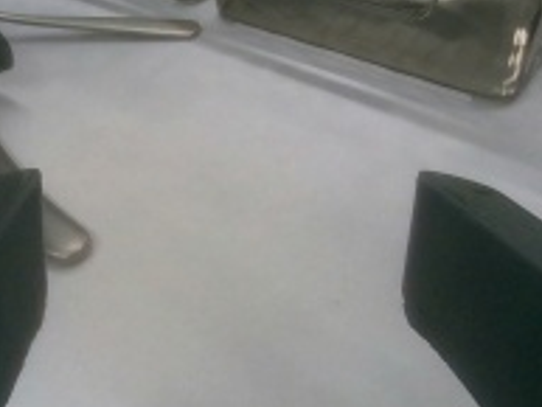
<question>Which lies at a shorter distance from the camera: the surface at (464, 402) or the surface at (428, 26)? Use a full sentence.</question>
<answer>In this photo, of the surface at (464, 402) and the surface at (428, 26), the one closer to the camera is the surface at (464, 402).</answer>
<question>Compute the depth of the surface at (307, 29) in camera coordinates. Use a full sentence.</question>
<answer>From where the picture was taken, the surface at (307, 29) is about 28.1cm away.</answer>
<question>Tell me how far into the scene the surface at (158, 259) sits, measured from the camera. Use a full sentence.</question>
<answer>The depth of the surface at (158, 259) is 21.5cm.</answer>
